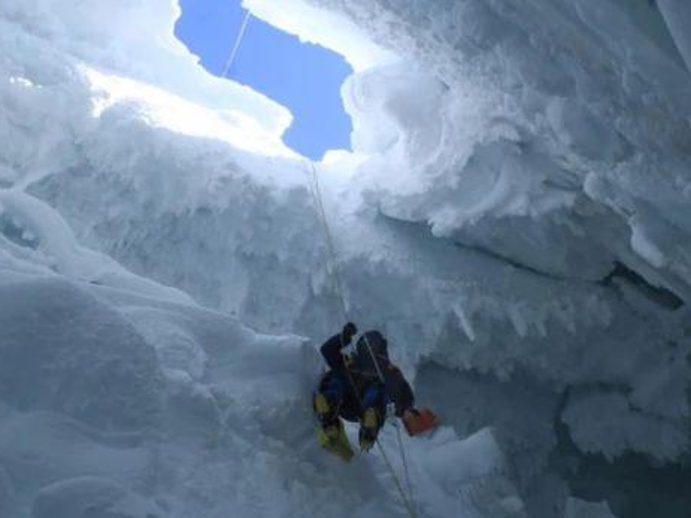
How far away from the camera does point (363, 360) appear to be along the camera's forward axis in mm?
4900

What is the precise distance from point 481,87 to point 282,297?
4.24 metres

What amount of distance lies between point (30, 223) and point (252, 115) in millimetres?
5388

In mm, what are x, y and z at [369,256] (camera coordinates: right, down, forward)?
(316, -39, 7701)

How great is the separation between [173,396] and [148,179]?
5024 mm

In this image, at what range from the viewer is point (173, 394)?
3723 mm

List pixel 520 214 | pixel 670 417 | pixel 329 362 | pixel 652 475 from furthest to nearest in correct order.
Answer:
1. pixel 652 475
2. pixel 670 417
3. pixel 520 214
4. pixel 329 362

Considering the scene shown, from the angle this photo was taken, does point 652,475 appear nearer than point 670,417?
No

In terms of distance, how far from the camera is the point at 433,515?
452cm

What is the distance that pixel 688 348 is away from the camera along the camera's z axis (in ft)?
24.0

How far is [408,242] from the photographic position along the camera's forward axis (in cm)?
783

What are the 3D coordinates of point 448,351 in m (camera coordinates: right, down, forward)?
(1.46, 1.30, 8.27)

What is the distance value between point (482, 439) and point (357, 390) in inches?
69.2

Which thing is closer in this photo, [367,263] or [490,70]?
[490,70]

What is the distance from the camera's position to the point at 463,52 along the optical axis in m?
4.72

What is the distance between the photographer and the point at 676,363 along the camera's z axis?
7407mm

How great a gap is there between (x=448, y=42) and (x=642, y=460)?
305 inches

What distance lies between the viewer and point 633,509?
361 inches

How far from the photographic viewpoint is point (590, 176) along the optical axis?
16.2 ft

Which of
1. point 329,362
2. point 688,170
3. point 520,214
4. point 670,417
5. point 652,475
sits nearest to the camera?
point 688,170

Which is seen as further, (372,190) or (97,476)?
(372,190)

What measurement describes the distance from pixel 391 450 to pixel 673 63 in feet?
13.4

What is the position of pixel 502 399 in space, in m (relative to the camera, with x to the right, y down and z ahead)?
(2.39, 2.13, 8.89)
